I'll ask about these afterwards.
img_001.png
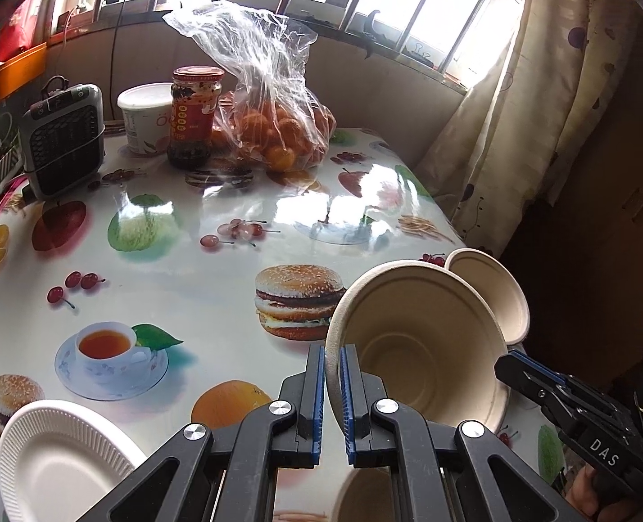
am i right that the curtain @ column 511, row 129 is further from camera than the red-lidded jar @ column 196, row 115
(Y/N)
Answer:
Y
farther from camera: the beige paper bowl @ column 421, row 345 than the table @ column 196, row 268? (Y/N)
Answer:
N
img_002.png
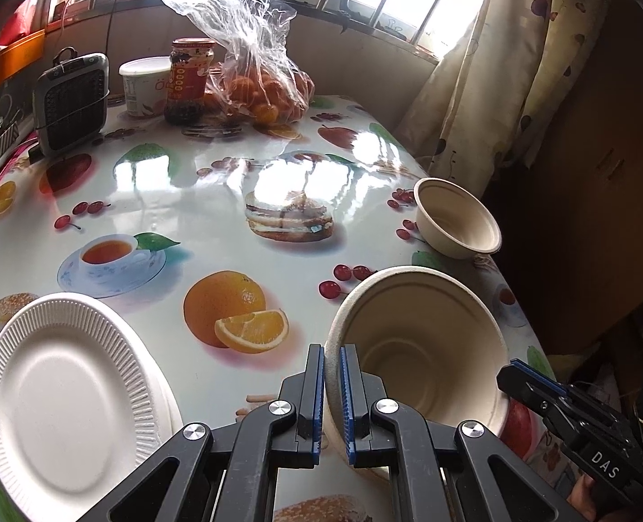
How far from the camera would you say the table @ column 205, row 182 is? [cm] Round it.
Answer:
28 cm
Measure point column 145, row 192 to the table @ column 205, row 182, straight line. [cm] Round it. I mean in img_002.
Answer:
7 cm
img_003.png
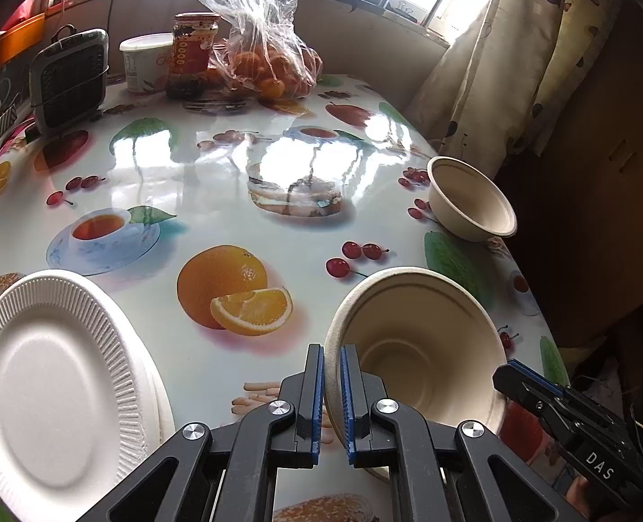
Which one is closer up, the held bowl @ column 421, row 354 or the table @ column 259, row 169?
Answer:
the held bowl
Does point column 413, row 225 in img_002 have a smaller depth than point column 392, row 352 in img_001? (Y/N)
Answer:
N
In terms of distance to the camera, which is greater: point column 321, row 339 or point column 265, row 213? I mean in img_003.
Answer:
point column 265, row 213
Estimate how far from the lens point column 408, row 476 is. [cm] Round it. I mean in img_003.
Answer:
5 cm
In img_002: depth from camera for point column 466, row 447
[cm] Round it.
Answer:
5 cm
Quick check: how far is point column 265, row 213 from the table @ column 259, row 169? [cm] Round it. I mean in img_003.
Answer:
6 cm
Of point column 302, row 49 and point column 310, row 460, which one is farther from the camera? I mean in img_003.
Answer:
point column 302, row 49
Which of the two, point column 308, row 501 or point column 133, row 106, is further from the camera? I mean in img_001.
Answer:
point column 133, row 106
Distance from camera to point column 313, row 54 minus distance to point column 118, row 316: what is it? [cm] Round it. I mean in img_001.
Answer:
28 cm
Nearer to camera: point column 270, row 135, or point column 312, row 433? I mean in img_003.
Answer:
point column 312, row 433
